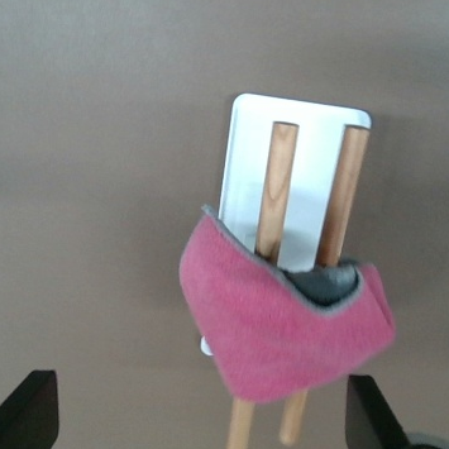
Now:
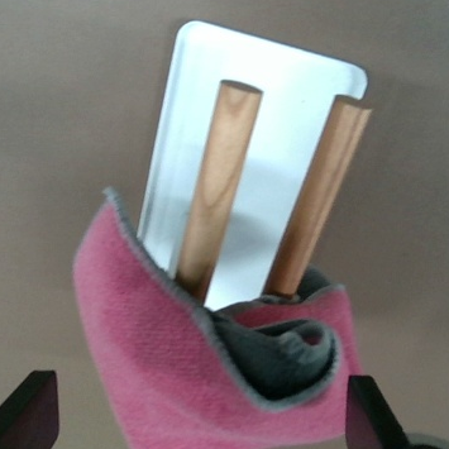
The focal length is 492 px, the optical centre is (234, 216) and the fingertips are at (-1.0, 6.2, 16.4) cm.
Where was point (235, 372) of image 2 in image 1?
[300, 296]
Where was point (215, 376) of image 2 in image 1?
[287, 303]
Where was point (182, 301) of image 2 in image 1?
[262, 264]
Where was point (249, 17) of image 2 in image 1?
[282, 86]
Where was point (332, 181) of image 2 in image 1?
[350, 180]
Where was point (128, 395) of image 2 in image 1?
[228, 342]
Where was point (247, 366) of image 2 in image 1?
[307, 291]
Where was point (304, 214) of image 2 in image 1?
[335, 204]
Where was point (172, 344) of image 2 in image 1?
[258, 291]
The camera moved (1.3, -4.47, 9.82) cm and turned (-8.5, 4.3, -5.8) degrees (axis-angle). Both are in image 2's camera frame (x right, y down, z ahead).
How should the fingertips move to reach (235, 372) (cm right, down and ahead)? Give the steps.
Same point in image 1: (300, 296)
Lens distortion: small
Without the rotation = (300, 296) rotated by (8.5, -4.3, 5.8) degrees = (257, 226)
Disparity in y = 226 - 372 = -146 px
Pixels from centre = 226 - 216 = 10 px
Depth = (focal length * move down - pixels from centre * move ahead) / disparity = (492 * (-4.47) - 10 * 9.82) / (-146) = (-2199.24 - 98.2) / (-146) = -2297.44 / (-146) = 15.7 cm
Right of the camera = (x - centre x) * depth / focal length = (235 - 234) * 15.7 / 492 = 0.0 cm
Down from the camera = (y - centre y) * depth / focal length = (372 - 216) * 15.7 / 492 = 5.0 cm
Offset = (right, down, depth) - fingertips = (0.0, 5.0, 15.7) - (-1.0, 6.2, 16.4) = (1.0, -1.2, -0.7) cm
Is that point where the fingertips would close? maybe
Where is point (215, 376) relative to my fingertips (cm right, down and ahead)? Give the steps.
Same point in image 1: (287, 303)
Lens distortion: small
Without the rotation = (287, 303) rotated by (8.5, -4.3, 5.8) degrees = (244, 232)
Disparity in y = 232 - 376 = -144 px
Pixels from centre = 232 - 216 = 16 px
Depth = (focal length * move down - pixels from centre * move ahead) / disparity = (492 * (-4.47) - 16 * 9.82) / (-144) = (-2199.24 - 157.12) / (-144) = -2356.36 / (-144) = 16.4 cm
Right of the camera = (x - centre x) * depth / focal length = (215 - 234) * 16.4 / 492 = -0.6 cm
Down from the camera = (y - centre y) * depth / focal length = (376 - 216) * 16.4 / 492 = 5.3 cm
Offset = (right, down, depth) - fingertips = (-0.6, 5.3, 16.4) - (-1.0, 6.2, 16.4) = (0.4, -0.9, 0.0) cm
Is that point where the fingertips would close? yes
